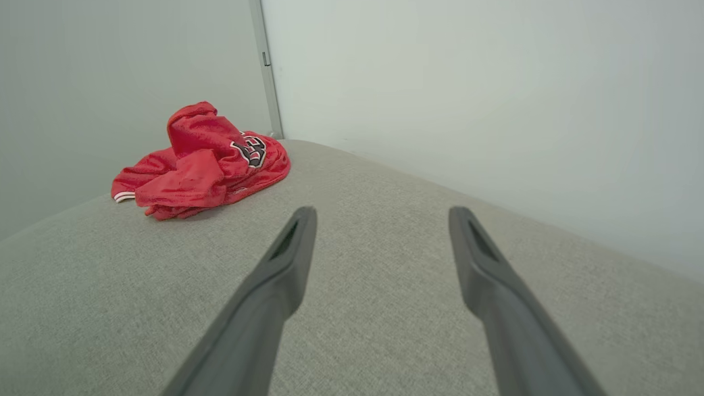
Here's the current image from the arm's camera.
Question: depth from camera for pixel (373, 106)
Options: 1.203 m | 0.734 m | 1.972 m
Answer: 0.734 m

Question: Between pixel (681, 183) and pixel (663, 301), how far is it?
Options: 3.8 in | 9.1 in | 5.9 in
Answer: 9.1 in

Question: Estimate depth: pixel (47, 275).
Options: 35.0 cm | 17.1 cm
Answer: 35.0 cm

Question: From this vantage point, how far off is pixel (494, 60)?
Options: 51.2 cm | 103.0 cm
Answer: 51.2 cm

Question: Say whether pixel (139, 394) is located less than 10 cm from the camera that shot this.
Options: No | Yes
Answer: No

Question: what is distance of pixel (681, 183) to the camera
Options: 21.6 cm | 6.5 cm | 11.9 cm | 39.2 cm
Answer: 39.2 cm

